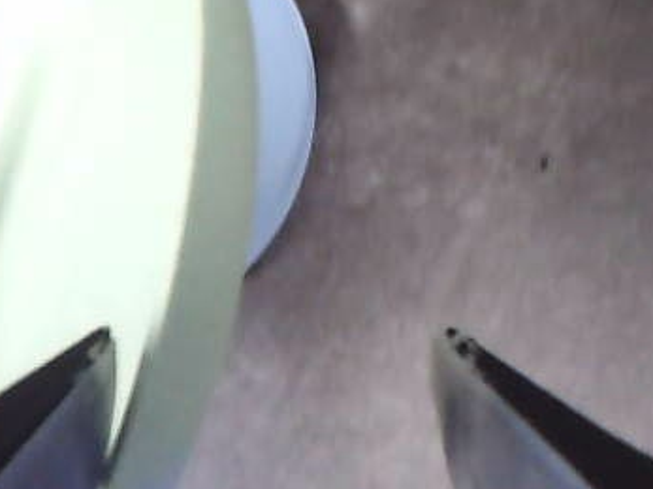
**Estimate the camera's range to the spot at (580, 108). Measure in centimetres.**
35 centimetres from the camera.

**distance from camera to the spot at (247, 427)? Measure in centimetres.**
Roughly 41 centimetres from the viewpoint.

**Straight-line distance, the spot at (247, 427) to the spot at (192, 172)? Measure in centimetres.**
Best guess: 30 centimetres.

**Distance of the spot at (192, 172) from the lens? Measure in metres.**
Estimated at 0.13 metres.

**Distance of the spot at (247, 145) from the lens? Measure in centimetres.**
14 centimetres.

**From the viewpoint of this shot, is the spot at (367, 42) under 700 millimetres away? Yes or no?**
Yes

